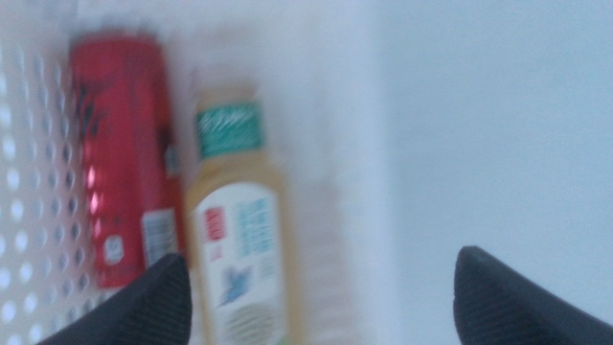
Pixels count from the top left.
Prompt: Distance of the can at pixel 124,164 from the lens?
[a] 5.8 centimetres
[b] 50.4 centimetres
[c] 24.4 centimetres
[d] 11.9 centimetres
Response: c

Prompt: Which lies at the greater depth: point 504,310 or the yellow juice bottle at pixel 235,243?
[a] the yellow juice bottle at pixel 235,243
[b] point 504,310
Response: a

Prompt: Point 529,27 is how far from the can at pixel 124,164?
[a] 29.3 centimetres
[b] 54.0 centimetres
Response: a

Prompt: So how far away from us is point 135,109 in this picture?
[a] 43.2 centimetres
[b] 24.9 centimetres
Response: b

Prompt: distance camera point 269,113
[a] 68.8 centimetres
[b] 31.7 centimetres
[c] 149.2 centimetres
[d] 14.6 centimetres
Response: b

Prompt: Is point 156,111 more remote from the camera than point 529,27?
[a] Yes
[b] No
Response: b

Prompt: How much distance separates the camera from point 55,111?
[a] 26.1 centimetres
[b] 14.5 centimetres
[c] 8.0 centimetres
Response: a

Prompt: Could you estimate how far point 509,264 is from the camera?
[a] 31.7 centimetres
[b] 56.3 centimetres
Response: a

